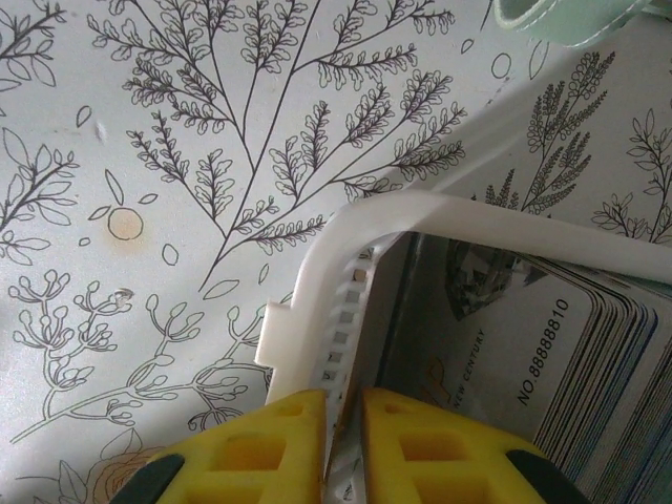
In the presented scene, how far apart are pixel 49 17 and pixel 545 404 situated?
5.26 inches

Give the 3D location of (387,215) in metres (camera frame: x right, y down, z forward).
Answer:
(0.009, -0.007, 0.076)

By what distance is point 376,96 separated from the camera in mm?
108

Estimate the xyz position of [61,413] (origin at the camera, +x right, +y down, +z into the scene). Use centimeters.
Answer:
(-8.5, 5.0, 12.4)

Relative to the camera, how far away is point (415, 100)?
111 millimetres

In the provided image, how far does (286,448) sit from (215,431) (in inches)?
0.54

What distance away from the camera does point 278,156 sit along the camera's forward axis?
10.9 centimetres

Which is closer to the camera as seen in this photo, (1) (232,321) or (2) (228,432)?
(2) (228,432)

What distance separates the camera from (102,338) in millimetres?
118

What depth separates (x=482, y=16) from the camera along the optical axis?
0.348 ft

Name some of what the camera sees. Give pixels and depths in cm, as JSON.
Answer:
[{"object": "white rack", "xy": [441, 215], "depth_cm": 7.8}, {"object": "credit cards", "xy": [588, 358], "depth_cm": 7.8}]

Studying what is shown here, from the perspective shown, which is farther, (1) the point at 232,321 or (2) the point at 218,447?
(1) the point at 232,321

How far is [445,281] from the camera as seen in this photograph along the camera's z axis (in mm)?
112

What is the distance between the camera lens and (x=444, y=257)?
0.112 metres

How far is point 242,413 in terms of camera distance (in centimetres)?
13.7

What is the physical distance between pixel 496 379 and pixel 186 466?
0.068 m

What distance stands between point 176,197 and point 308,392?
61mm

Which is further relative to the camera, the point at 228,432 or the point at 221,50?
the point at 221,50
